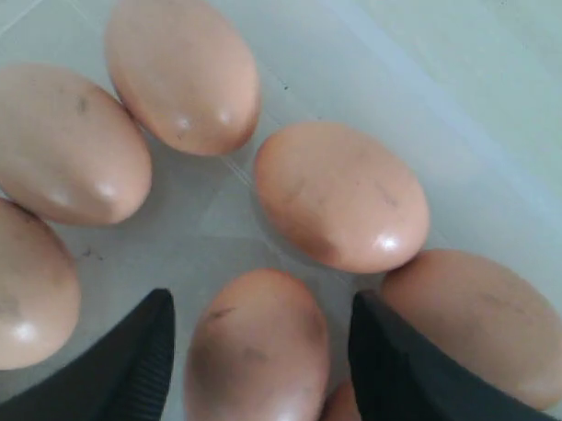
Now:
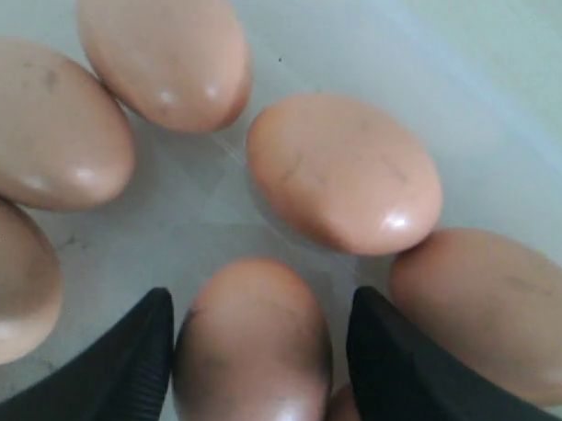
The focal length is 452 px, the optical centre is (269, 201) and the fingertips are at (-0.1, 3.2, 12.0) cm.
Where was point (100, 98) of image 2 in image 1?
[124, 123]
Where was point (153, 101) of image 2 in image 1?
[170, 126]
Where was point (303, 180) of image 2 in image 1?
[306, 201]
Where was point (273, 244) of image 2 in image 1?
[275, 260]
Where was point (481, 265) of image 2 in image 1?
[461, 282]
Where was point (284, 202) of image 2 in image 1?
[287, 221]
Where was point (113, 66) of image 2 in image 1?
[136, 93]
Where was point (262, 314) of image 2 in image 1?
[270, 319]
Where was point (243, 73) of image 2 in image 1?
[254, 102]
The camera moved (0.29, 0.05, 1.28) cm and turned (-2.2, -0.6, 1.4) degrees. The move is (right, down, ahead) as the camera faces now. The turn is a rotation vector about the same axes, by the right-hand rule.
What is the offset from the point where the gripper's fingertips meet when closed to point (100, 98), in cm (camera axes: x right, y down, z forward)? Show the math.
Match in image 1: (124, 123)
Lens distortion: small
With the camera's turn undone = (124, 123) rotated by (2.2, 0.6, -1.4) degrees = (126, 109)
Shift in x = 126 - 100 = 26 px
Pixels from centre = 126 - 269 = -143 px
Depth = (focal length * move right - pixels from centre * move ahead) / shift = (452 * 0.29 - (-143) * 1.28) / 26 = (131.08 - (-183.04)) / 26 = 314.12 / 26 = 12.1 cm
Right of the camera = (x - centre x) * depth / focal length = (100 - 269) * 12.1 / 452 = -4.5 cm
Down from the camera = (y - centre y) * depth / focal length = (98 - 201) * 12.1 / 452 = -2.8 cm
From the fingertips = (right, down, depth) - fingertips = (-4.5, -2.8, 12.1) - (-0.1, 3.2, 12.0) = (-4.4, -6.0, 0.1) cm
Is that point where the fingertips would close? no
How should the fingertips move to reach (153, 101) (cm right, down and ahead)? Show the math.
Match in image 1: (170, 126)
Lens distortion: small
With the camera's turn undone = (170, 126) rotated by (2.2, 0.6, -1.4) degrees = (172, 111)
Shift in x = 172 - 153 = 19 px
Pixels from centre = 172 - 269 = -97 px
Depth = (focal length * move right - pixels from centre * move ahead) / shift = (452 * 0.29 - (-97) * 1.28) / 19 = (131.08 - (-124.16)) / 19 = 255.24 / 19 = 13.4 cm
Right of the camera = (x - centre x) * depth / focal length = (153 - 269) * 13.4 / 452 = -3.4 cm
Down from the camera = (y - centre y) * depth / focal length = (101 - 201) * 13.4 / 452 = -3.0 cm
From the fingertips = (right, down, depth) - fingertips = (-3.4, -3.0, 13.4) - (-0.1, 3.2, 12.0) = (-3.3, -6.2, 1.4) cm
Is that point where the fingertips would close? no
